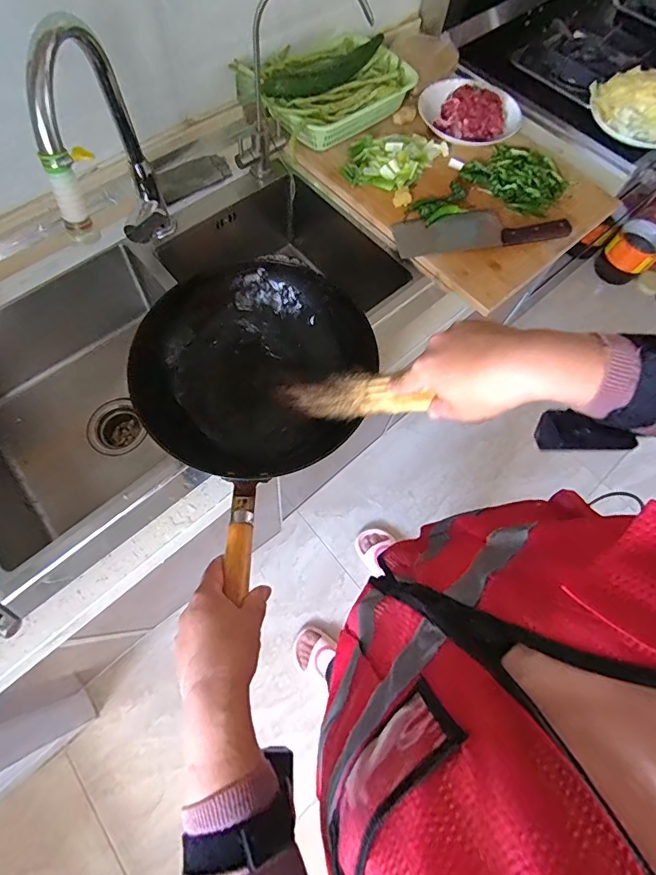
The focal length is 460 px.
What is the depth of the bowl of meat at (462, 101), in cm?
90.0
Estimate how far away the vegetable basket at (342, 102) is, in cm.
89.2
